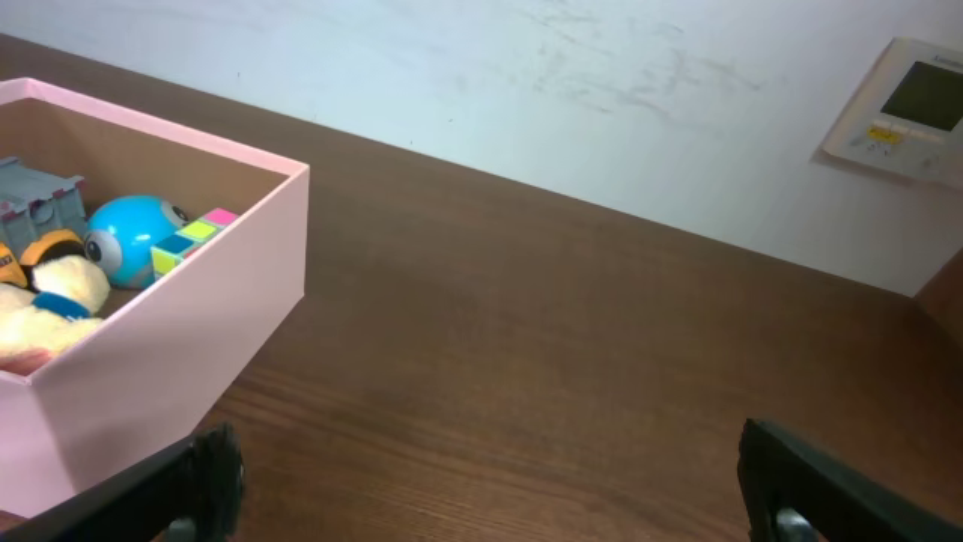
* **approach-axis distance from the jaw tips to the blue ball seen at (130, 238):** 19.3 centimetres.
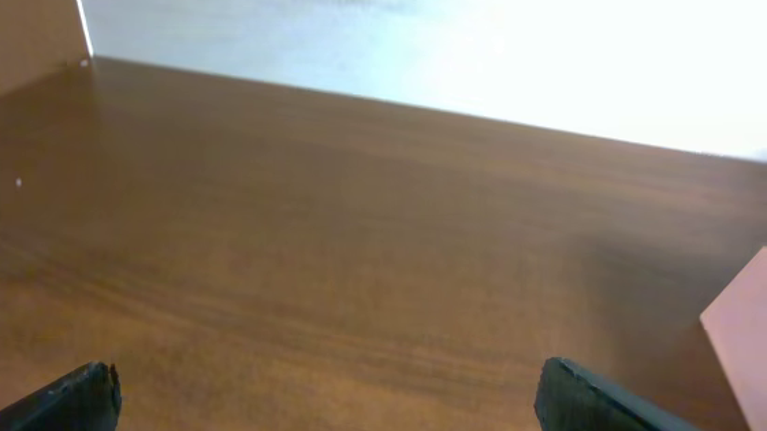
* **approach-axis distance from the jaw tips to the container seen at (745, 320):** 15.7 centimetres.
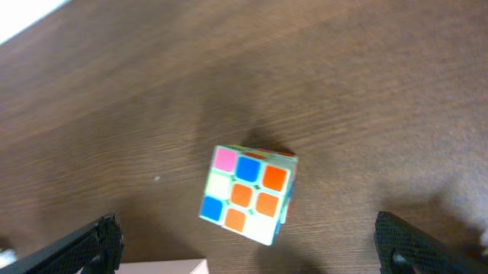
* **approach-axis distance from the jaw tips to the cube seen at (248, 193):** 6.8 centimetres.
